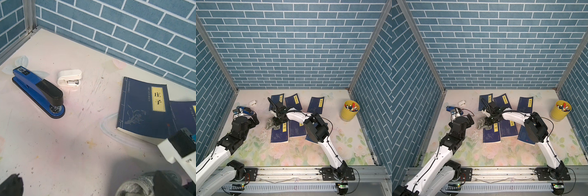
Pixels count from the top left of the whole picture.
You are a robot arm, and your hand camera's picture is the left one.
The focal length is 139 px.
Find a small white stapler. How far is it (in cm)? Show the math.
Position in the image: (69, 78)
Edge pixels: (57, 78), (81, 78)
Size in the image = 81 - 57 = 24 px
Real size ≈ 6.2 cm
Depth = focal length × real size / size in the image = 139 × 6.2 / 24 = 35.9 cm
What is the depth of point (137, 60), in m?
0.53
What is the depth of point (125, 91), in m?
0.41
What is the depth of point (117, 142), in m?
0.32
